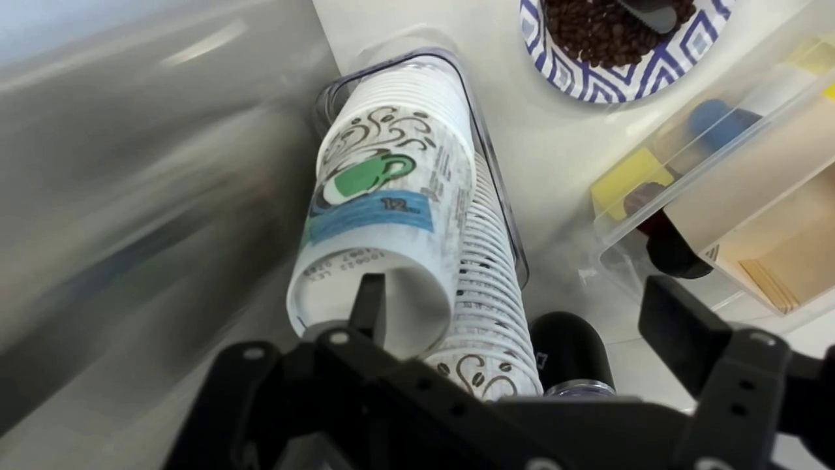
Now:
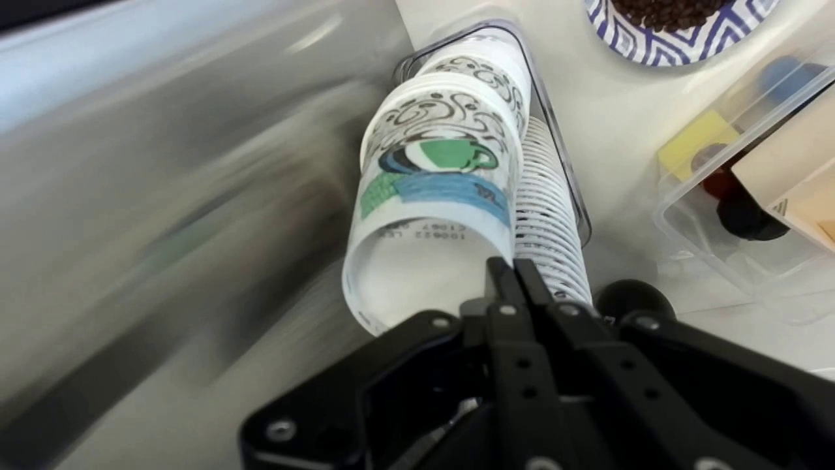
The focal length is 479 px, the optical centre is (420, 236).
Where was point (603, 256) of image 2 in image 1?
[537, 290]
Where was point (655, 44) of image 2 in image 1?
[592, 80]
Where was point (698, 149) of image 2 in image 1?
[631, 188]
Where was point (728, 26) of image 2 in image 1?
[662, 66]
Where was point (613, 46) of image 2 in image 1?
[551, 79]
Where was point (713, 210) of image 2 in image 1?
[642, 246]
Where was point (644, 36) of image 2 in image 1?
[581, 70]
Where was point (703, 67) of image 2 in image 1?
[636, 105]
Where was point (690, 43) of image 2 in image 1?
[626, 81]
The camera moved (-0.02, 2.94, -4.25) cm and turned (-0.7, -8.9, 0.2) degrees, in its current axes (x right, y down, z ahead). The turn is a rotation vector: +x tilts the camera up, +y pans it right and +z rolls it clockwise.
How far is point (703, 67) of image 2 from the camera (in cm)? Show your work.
Match in image 1: (636, 105)
Lens distortion: small
Without the rotation = (636, 105) rotated by (0.7, 8.9, -0.2) degrees = (734, 86)
Parallax in x = 734 - 703 = 31 px
Pixels from centre = 734 - 420 = 314 px
Depth = (focal length * move right - pixels from centre * move ahead) / parallax = (479 * (-0.02) - 314 * (-4.25)) / 31 = (-9.58 - (-1334.5)) / 31 = 1324.92 / 31 = 42.7 cm
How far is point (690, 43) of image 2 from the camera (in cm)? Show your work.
Match in image 1: (626, 81)
Lens distortion: small
Without the rotation = (626, 81) rotated by (0.7, 8.9, -0.2) degrees = (722, 60)
Parallax in x = 722 - 690 = 32 px
Pixels from centre = 722 - 420 = 302 px
Depth = (focal length * move right - pixels from centre * move ahead) / parallax = (479 * (-0.02) - 302 * (-4.25)) / 32 = (-9.58 - (-1283.5)) / 32 = 1273.92 / 32 = 39.8 cm
